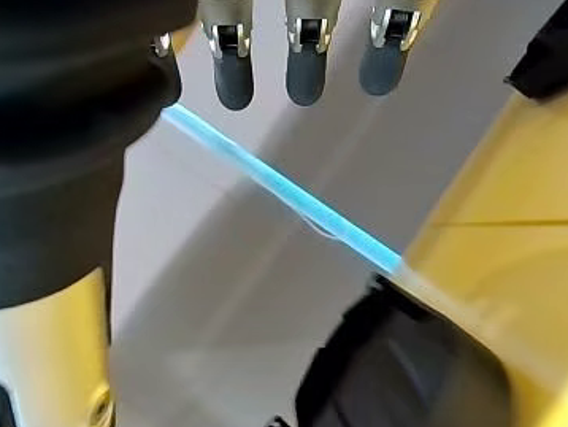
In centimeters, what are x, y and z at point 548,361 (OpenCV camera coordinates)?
(11.4, 6.4, 22.8)

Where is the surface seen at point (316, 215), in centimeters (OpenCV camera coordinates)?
(5.6, 0.2, 87.0)

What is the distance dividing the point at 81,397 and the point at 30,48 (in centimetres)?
4.5

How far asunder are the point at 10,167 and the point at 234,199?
0.845 m

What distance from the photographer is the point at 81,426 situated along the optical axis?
0.068m

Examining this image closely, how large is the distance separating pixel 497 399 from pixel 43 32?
8.80 inches

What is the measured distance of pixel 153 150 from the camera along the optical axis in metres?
0.908

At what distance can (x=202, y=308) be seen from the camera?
0.858 metres

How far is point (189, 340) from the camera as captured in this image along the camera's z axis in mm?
852

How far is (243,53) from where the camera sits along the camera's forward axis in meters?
0.176

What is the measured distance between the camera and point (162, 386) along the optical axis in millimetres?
845

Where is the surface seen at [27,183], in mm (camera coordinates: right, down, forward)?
(-24, -3, 45)

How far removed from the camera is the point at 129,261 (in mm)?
875

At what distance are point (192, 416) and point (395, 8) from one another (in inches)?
32.17

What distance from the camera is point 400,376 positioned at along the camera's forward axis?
0.281 m

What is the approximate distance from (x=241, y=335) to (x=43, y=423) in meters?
0.806

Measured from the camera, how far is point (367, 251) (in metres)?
0.856

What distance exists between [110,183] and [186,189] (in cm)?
85.3
